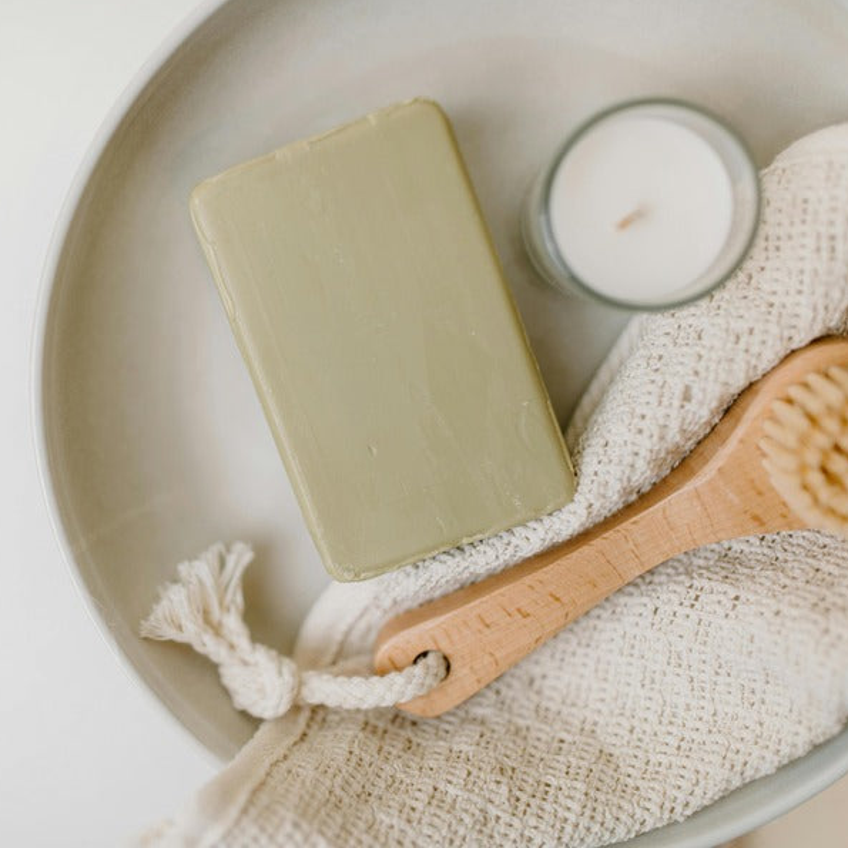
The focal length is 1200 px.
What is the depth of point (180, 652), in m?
0.298
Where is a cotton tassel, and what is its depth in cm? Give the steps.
Pixel: (257, 663)
Endpoints: (160, 595), (414, 697)
Size in the image = √((414 - 160)² + (697 - 595)²) = 274 px
Real size ≈ 6.7 cm
Distance = focal length · real size / size in the image = 1200 · 6.7 / 274 = 29.3 cm
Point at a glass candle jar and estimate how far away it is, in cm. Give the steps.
Pixel: (644, 205)
Endpoints: (528, 251), (753, 166)
Size in the image = √((753 - 528)² + (251 - 166)²) = 241 px
Real size ≈ 5.4 cm
Distance = focal length · real size / size in the image = 1200 · 5.4 / 241 = 26.9 cm
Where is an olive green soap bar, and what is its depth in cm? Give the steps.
Pixel: (384, 339)
Endpoints: (311, 138), (456, 540)
Size in the image = √((456 - 311)² + (540 - 138)²) = 427 px
Real size ≈ 9.6 cm
Distance = focal length · real size / size in the image = 1200 · 9.6 / 427 = 27.0 cm
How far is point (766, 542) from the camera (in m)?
0.291
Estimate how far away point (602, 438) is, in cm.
28.0
